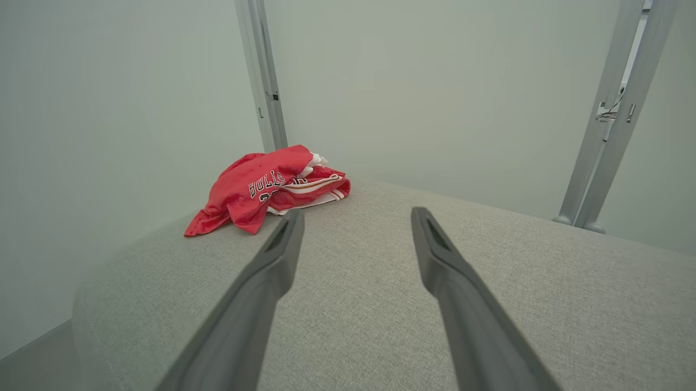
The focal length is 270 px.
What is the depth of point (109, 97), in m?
0.626
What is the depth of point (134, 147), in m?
0.688
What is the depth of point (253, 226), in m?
0.404
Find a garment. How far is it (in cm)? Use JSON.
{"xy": [266, 187], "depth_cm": 40.2}
